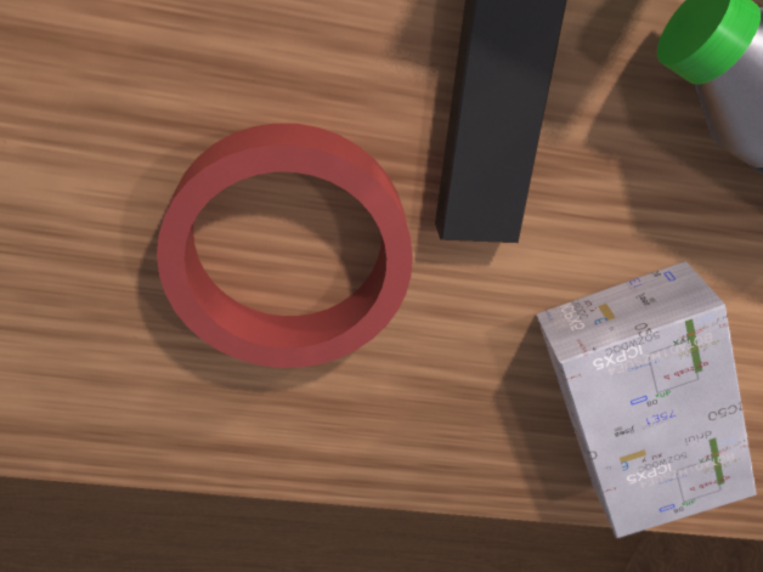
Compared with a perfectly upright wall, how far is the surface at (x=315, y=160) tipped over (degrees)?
90 deg

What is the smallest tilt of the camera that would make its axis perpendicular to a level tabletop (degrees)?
31 deg

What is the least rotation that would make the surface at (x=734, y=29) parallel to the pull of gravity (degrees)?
74 deg

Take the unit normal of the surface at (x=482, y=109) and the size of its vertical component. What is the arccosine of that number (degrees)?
0 deg

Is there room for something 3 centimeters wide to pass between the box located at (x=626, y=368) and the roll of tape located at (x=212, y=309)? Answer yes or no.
yes

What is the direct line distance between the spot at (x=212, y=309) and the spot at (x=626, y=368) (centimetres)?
17 centimeters

